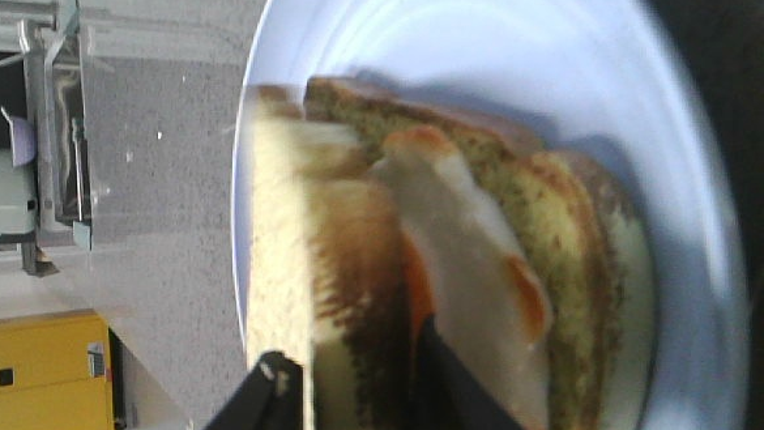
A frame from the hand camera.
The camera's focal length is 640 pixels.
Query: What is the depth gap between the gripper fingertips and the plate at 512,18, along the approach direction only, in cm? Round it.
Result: 8 centimetres
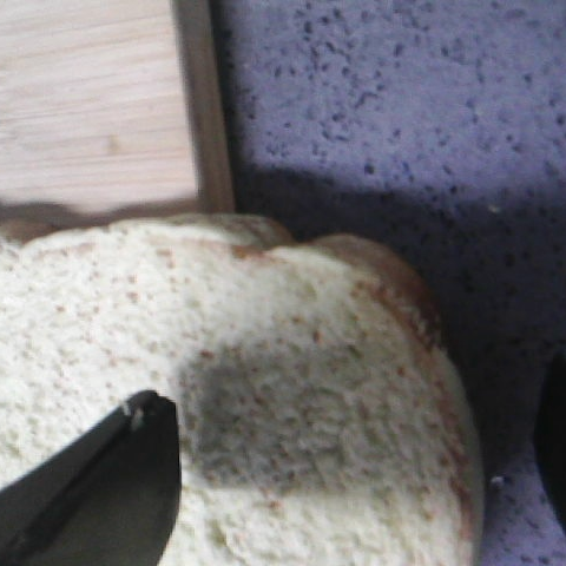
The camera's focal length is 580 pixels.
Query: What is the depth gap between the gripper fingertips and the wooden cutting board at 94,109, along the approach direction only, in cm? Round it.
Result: 5 centimetres
